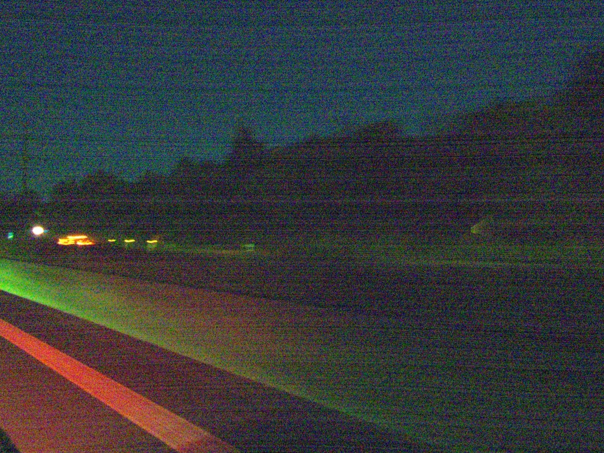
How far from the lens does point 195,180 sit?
52.1 m

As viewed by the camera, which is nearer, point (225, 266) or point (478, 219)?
point (225, 266)

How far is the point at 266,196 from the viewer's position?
34967 mm

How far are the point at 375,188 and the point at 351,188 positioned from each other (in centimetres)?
274

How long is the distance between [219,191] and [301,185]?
15.3m

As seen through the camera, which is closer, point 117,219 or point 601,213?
point 601,213

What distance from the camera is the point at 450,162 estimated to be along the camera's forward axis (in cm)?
2908

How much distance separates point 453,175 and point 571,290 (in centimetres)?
2468

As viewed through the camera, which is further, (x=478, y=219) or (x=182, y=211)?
(x=182, y=211)

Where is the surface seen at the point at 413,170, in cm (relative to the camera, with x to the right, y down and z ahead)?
(834, -408, 2896)

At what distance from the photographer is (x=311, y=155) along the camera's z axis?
37.9m

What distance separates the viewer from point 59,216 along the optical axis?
69.9 metres

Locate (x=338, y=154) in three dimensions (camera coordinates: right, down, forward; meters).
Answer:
(3.26, -6.47, 35.03)

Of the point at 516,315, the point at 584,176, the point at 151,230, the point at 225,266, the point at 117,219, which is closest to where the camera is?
the point at 516,315

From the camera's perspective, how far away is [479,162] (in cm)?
2649

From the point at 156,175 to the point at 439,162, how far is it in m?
58.2

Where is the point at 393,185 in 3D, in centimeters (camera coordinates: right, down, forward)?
(774, -342, 3259)

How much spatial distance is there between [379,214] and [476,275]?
2661cm

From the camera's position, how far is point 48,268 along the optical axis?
7.81 metres

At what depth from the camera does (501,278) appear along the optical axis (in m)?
3.40

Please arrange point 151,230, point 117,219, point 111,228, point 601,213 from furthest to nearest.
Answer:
1. point 117,219
2. point 111,228
3. point 151,230
4. point 601,213

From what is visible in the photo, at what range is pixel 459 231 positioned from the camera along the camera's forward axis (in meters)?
24.7

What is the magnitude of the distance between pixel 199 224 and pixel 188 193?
13.0 meters
